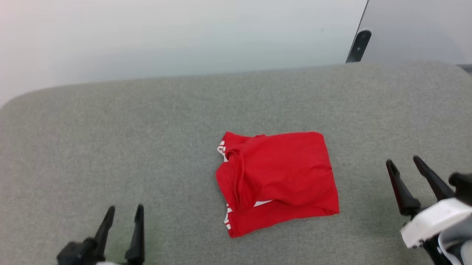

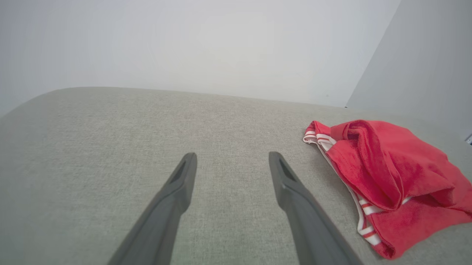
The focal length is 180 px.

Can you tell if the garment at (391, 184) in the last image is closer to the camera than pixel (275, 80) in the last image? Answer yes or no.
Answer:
yes
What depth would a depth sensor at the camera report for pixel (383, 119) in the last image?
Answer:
about 381 millimeters
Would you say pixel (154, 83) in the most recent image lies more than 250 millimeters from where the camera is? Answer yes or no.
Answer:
yes
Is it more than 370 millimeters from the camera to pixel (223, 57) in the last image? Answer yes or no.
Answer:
yes
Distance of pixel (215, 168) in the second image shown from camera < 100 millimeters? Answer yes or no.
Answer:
no
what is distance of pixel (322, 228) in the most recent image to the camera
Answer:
about 63 millimeters
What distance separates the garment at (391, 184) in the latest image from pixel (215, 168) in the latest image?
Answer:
about 188 millimeters
